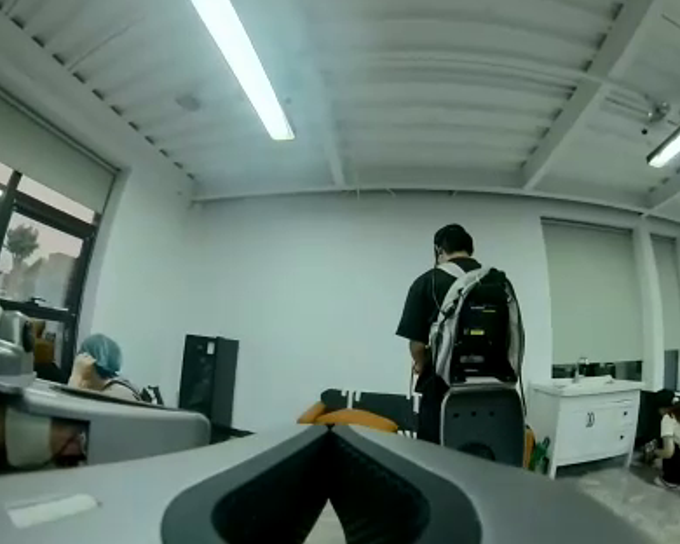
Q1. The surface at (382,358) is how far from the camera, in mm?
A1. 2282 mm.

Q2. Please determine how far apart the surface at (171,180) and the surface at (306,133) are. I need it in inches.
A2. 63.9 in.

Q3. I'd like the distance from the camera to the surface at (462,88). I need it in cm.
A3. 157.4 cm.

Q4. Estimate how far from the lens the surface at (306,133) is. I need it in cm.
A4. 217.5 cm.

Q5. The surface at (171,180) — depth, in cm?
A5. 256.8 cm.

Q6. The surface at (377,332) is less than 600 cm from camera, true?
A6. Yes.

